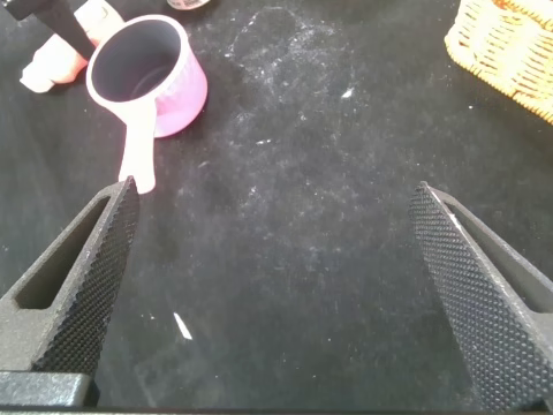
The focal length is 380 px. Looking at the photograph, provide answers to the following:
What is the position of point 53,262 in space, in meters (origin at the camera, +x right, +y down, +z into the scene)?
(-0.058, 0.014, 0.092)

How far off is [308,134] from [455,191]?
0.11 metres

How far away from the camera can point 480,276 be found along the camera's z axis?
97 millimetres

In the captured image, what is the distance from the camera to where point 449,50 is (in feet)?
0.93

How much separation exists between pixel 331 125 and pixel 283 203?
0.07 m

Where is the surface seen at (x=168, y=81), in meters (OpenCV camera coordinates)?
(-0.079, -0.092, 0.269)

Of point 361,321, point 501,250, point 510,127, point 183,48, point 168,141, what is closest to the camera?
point 501,250

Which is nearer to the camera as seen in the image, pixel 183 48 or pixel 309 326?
pixel 309 326

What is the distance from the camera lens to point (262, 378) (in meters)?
0.23

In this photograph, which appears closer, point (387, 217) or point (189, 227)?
point (387, 217)

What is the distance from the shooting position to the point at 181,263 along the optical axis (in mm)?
271

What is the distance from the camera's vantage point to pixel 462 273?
10.5 cm

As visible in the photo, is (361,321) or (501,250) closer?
(501,250)

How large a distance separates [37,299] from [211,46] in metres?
0.31

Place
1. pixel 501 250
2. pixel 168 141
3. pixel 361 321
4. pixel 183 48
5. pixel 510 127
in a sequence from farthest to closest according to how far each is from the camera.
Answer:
pixel 168 141
pixel 183 48
pixel 510 127
pixel 361 321
pixel 501 250

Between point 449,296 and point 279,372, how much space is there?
149mm

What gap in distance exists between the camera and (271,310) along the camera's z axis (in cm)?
24.5

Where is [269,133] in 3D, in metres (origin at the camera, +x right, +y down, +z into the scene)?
(-0.007, -0.058, 0.295)

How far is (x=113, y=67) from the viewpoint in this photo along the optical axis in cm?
31.2

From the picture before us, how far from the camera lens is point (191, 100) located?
0.30 metres

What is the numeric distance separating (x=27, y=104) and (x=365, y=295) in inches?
15.13

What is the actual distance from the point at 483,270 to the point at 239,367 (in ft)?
0.59

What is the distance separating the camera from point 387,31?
304 millimetres
